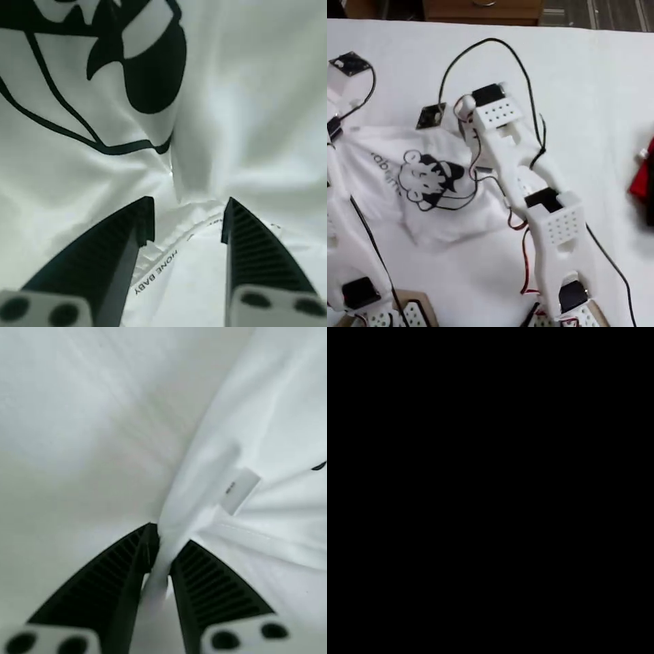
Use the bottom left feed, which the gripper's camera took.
Q: how far away is the white shirt at <299, 408> from the small label at <239, 490>
A: 50 mm
Q: From where this photo was taken, how far away is the small label at <239, 490>?
A: 152 mm
Q: For the log: distance between the spot at pixel <62, 561> and the spot at pixel <65, 340>?
A: 130 mm
Q: Tell me the distance between the camera and the white shirt at <299, 408>.
A: 152 mm
Q: Looking at this photo, what's the depth of the spot at pixel <163, 525>?
A: 147 mm
Q: What distance is the spot at pixel <321, 438> from the camera at?
A: 153 mm
